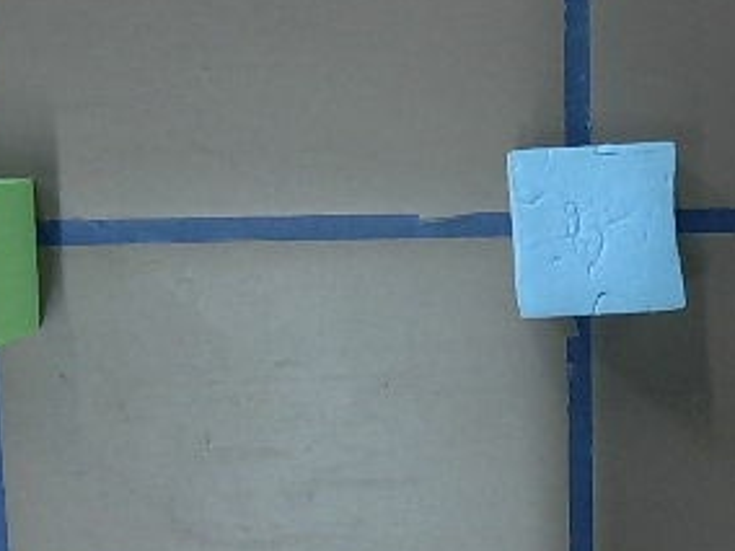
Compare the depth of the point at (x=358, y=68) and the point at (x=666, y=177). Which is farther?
Comparing how far the point at (x=358, y=68) and the point at (x=666, y=177) are from the camera, the farther is the point at (x=358, y=68).

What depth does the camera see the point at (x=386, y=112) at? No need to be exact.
The distance from the camera to the point at (x=386, y=112) is 48 centimetres.

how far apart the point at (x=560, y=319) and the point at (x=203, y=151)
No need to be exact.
The actual distance between the point at (x=560, y=319) and the point at (x=203, y=151) is close to 16 centimetres.

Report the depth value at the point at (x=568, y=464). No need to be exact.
In camera coordinates, the point at (x=568, y=464) has a depth of 48 centimetres.

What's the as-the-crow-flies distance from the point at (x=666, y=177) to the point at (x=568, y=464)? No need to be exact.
The vector from the point at (x=666, y=177) to the point at (x=568, y=464) has a length of 14 centimetres.

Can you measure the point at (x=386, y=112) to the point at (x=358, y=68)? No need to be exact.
In the real scene, the point at (x=386, y=112) and the point at (x=358, y=68) are separated by 2 centimetres, point to point.

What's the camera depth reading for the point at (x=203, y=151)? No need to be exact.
Looking through the camera, the point at (x=203, y=151) is about 49 centimetres away.

